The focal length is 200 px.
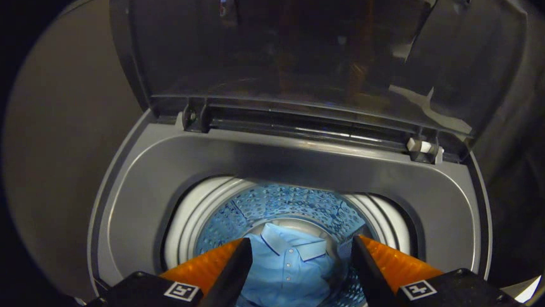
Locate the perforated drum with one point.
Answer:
[299,202]

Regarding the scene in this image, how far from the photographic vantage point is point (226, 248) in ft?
0.43

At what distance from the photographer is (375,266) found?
0.09m

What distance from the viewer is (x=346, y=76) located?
15.6cm

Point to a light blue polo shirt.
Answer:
[287, 268]

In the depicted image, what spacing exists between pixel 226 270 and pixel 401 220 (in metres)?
0.22

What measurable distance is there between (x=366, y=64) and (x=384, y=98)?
0.138ft

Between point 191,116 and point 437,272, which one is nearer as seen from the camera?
point 437,272

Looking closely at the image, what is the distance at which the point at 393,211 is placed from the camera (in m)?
0.21

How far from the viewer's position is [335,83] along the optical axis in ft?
0.54

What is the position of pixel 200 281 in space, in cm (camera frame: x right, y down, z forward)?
(-4.4, 7.9, 8.4)

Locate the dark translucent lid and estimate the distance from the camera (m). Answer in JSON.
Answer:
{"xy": [312, 31], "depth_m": 0.135}

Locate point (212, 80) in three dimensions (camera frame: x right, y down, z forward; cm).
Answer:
(-6.3, -8.3, 18.8)

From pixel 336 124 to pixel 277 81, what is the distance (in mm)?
77

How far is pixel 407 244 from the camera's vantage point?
187mm

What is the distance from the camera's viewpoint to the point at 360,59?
139mm

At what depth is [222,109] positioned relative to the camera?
0.21 m

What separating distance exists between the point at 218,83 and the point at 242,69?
0.03 meters

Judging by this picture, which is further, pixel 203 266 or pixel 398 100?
pixel 398 100

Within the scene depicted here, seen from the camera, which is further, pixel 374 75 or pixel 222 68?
pixel 222 68

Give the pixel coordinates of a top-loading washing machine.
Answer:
[134,202]
